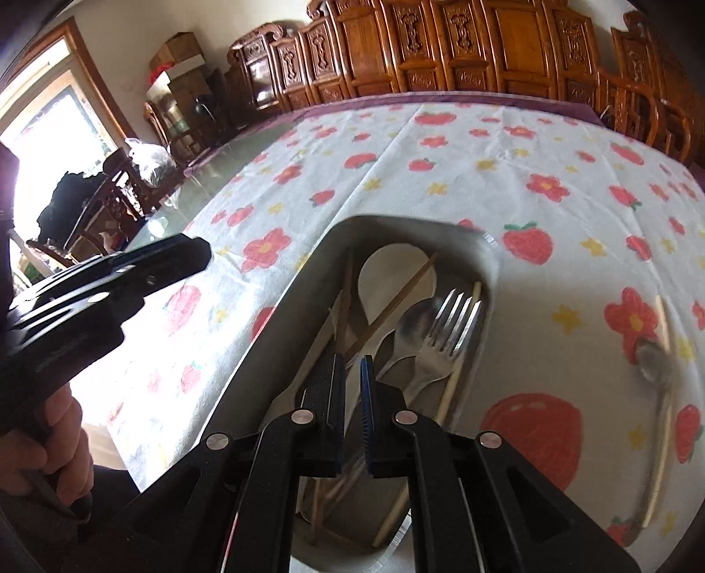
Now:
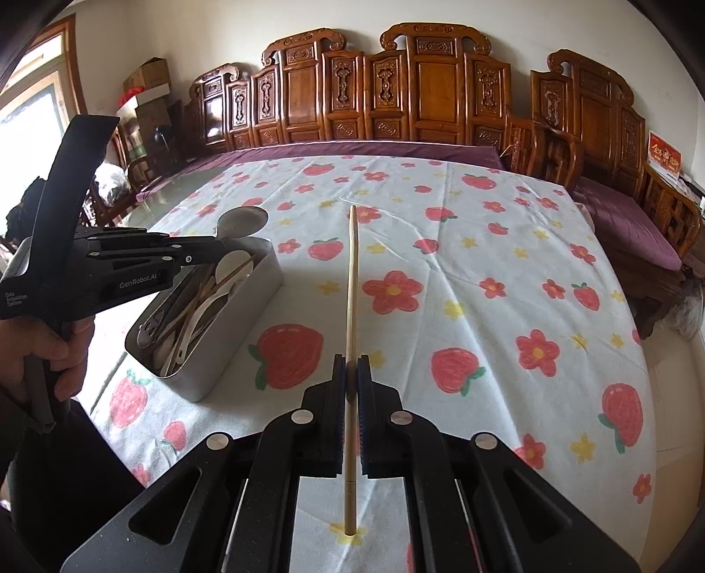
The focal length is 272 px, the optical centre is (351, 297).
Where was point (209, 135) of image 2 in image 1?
[259, 99]
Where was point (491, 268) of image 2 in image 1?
[693, 286]
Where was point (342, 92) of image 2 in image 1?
[412, 40]
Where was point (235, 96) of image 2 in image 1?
[282, 55]
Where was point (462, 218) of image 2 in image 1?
[647, 206]
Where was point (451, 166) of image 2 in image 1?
[590, 128]
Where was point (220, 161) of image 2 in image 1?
[280, 121]
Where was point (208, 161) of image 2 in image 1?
[264, 125]
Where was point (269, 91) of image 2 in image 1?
[323, 44]
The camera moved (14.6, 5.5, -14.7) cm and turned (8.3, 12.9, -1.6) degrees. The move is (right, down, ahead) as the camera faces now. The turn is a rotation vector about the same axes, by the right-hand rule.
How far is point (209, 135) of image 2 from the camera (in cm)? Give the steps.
Match in image 1: (259, 99)
Lens distortion: too large to triangulate
Depth by eye ≈ 145.3 cm
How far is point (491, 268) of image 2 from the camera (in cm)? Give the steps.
Match in image 1: (693, 286)
Lens distortion: too large to triangulate
Depth by eye ≈ 32.1 cm
